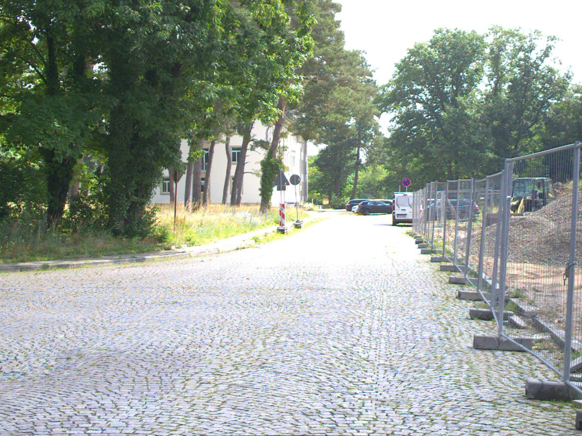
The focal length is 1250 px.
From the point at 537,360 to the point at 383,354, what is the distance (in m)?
1.50

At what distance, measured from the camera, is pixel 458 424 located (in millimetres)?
8529

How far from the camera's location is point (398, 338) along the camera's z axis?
45.2ft

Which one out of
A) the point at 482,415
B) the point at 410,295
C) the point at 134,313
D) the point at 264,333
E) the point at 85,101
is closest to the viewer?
the point at 482,415

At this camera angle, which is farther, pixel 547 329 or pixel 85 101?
pixel 85 101

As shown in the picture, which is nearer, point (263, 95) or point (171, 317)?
point (171, 317)

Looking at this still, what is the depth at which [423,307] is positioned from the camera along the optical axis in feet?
59.1

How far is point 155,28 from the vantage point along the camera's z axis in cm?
3053

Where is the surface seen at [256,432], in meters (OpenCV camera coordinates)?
(-0.22, 1.38, 8.11)

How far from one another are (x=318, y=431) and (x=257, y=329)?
600 centimetres

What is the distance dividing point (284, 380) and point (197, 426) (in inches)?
90.0

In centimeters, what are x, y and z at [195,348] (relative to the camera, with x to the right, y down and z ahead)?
(-94, 127, 1226)

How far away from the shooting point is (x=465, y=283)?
74.1ft

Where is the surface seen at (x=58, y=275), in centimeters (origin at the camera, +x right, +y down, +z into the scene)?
(-463, 115, 2482)

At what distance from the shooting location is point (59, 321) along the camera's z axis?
15118mm

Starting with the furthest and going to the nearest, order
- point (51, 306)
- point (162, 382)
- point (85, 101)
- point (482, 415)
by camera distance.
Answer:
point (85, 101)
point (51, 306)
point (162, 382)
point (482, 415)

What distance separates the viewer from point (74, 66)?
38.9 meters

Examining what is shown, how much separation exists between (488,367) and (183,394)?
126 inches

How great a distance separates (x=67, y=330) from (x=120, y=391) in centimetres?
457

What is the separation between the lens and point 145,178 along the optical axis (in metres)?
37.3

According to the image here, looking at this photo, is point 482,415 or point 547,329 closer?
point 482,415

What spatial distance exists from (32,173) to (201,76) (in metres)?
5.75

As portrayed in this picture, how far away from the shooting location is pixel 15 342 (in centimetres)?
1298
